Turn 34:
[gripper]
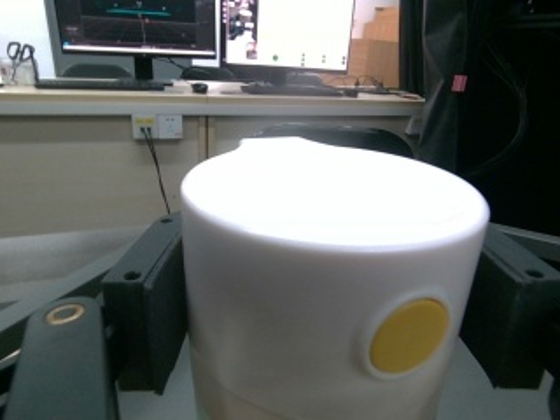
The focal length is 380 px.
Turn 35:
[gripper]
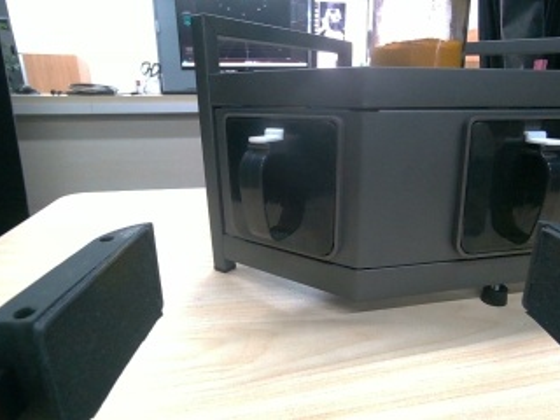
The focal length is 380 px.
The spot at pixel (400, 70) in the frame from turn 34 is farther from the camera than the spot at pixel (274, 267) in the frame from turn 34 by 1.9m.
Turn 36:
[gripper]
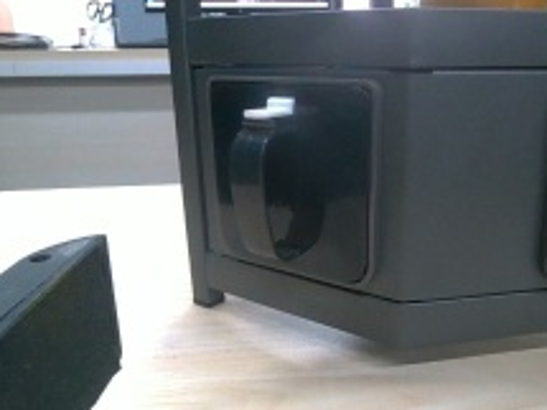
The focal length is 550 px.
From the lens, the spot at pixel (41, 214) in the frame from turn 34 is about 1.3m away.
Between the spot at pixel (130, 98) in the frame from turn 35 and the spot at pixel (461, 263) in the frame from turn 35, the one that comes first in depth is the spot at pixel (461, 263) in the frame from turn 35.
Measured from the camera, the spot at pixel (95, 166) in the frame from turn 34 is 1.3m away.
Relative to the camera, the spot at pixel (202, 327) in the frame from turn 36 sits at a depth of 0.3m.
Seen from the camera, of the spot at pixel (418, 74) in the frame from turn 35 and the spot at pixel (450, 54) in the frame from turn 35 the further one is the spot at pixel (450, 54) in the frame from turn 35.
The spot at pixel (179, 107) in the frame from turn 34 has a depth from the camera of 1.4m.
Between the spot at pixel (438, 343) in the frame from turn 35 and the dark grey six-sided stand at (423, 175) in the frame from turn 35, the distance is 0.1m.
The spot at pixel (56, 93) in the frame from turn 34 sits 1.2m from the camera.
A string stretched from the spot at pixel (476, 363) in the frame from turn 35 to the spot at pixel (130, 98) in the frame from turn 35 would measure 1.5m.
